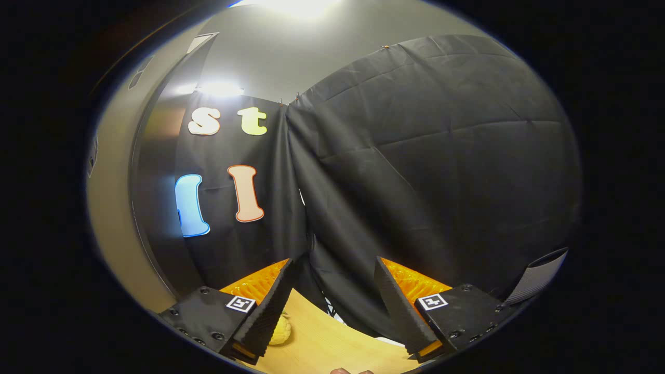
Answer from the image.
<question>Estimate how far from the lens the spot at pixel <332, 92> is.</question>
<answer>71.5 cm</answer>
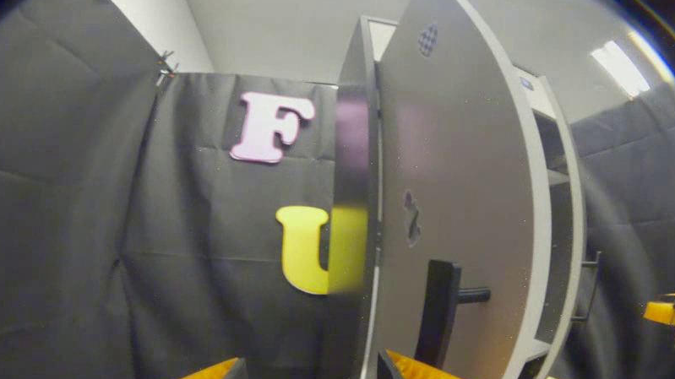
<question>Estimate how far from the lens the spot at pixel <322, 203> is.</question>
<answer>89.1 cm</answer>
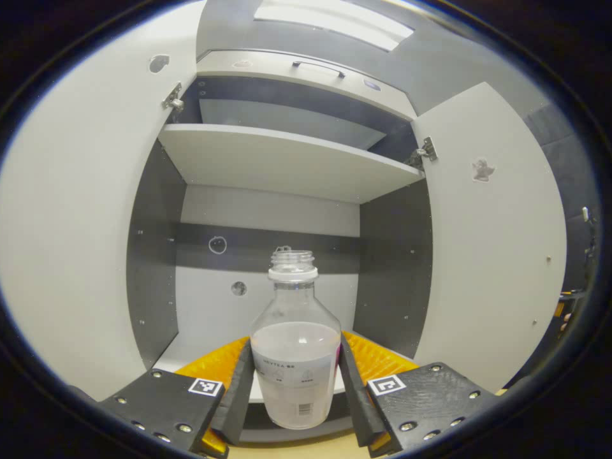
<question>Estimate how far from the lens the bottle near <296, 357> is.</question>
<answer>9.7 cm</answer>
